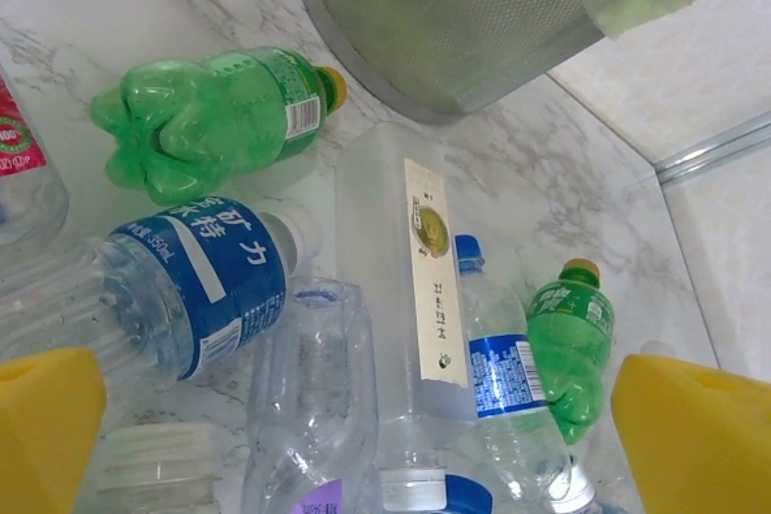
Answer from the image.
Q1. If the gripper moved sideways into the green bottle at x=205, y=121, which side of the gripper, left or right, would lead into the contact, as the camera sees it?
A1. Left.

Q2. In a list sorted by increasing x-coordinate, would an object exactly at the image centre come after or before the green bottle at x=205, y=121?
A2. After.

